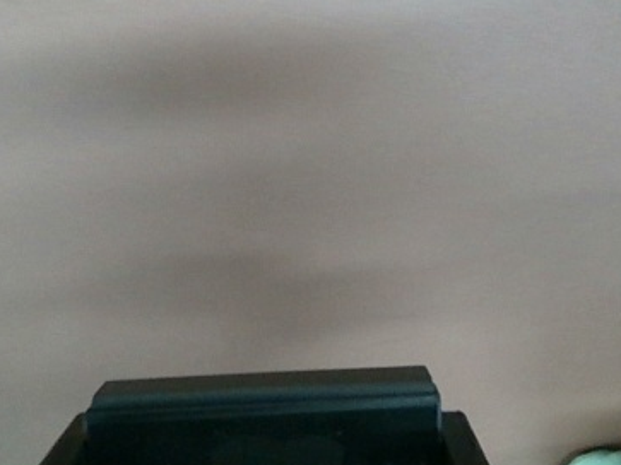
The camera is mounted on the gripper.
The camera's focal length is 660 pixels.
farther from camera: the spot at (156, 115) or the black phone near (264, 429)? Answer: The spot at (156, 115).
Please determine how far apart the spot at (356, 294) and the spot at (77, 226) are. Answer in cm. Answer: 11.9 centimeters.
Checking: how far is the spot at (77, 226) from my camera right now? Answer in cm. Answer: 27.4 centimeters.
Find the depth of the spot at (356, 294). Answer in cm. Answer: 27.9 centimeters.
